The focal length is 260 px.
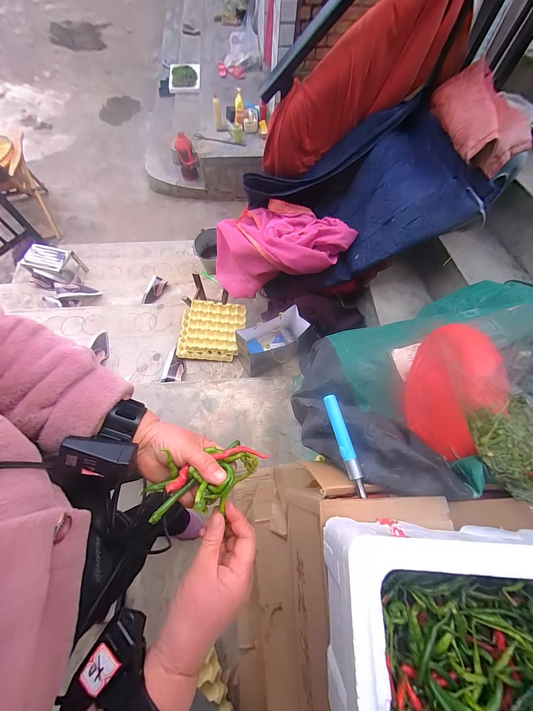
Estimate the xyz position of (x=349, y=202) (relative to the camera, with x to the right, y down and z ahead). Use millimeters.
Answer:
(435, -803, 1383)

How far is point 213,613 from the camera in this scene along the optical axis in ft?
0.78

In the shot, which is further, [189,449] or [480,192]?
[480,192]

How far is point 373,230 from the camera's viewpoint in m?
1.16

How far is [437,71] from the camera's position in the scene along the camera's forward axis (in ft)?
3.34

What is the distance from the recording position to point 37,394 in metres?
0.26

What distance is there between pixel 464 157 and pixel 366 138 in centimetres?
43.3

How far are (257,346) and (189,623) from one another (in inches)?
42.69

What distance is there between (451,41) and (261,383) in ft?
4.80

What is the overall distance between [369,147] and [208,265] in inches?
49.28

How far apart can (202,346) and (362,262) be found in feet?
2.88

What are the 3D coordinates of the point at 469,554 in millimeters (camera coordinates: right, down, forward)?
(201, 197, 260)

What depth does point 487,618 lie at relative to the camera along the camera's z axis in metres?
0.31

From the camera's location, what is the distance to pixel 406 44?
931 millimetres

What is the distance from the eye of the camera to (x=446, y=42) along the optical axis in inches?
36.45

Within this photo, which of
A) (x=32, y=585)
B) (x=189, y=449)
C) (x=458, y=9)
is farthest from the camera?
(x=458, y=9)

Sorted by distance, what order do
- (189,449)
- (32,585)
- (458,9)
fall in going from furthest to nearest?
1. (458,9)
2. (189,449)
3. (32,585)

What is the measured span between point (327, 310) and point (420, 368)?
61.9 centimetres

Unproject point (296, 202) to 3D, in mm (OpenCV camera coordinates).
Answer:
(151, -768, 1318)

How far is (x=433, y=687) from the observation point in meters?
0.28

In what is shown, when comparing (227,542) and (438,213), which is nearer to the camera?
(227,542)

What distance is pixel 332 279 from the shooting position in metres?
1.30

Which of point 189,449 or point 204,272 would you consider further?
point 204,272
